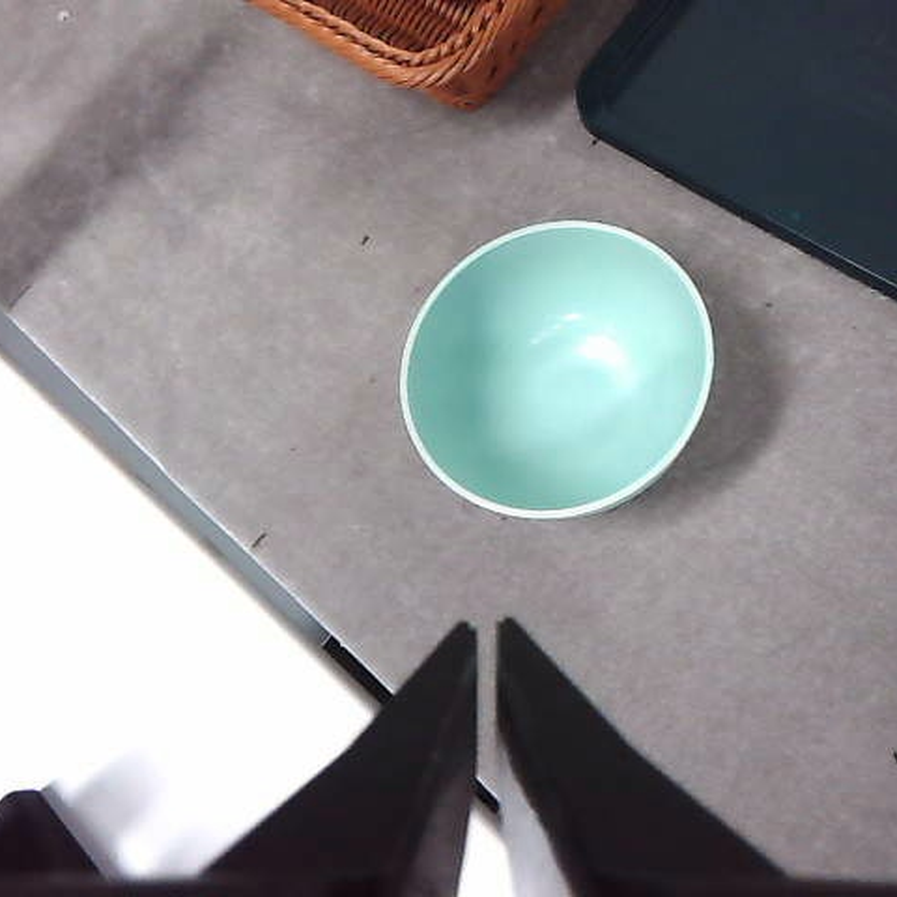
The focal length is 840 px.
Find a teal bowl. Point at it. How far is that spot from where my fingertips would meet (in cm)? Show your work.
Where the fingertips would meet: at (488, 648), depth ≈ 12.3 cm
Teal bowl: at (559, 367), depth ≈ 37.0 cm
Ahead = object depth − fingertip depth = 37.0 − 12.3 = 24.7 cm
Right of the fingertips ≈ 3.3 cm
Down from the fingertips ≈ -6.4 cm
Total distance = √(ahead² + right² + down²) = √(24.7² + 3.3² + (-6.4)²) = 25.7 cm
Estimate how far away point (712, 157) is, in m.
0.382
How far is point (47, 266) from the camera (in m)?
0.486
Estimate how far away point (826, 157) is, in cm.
36.5
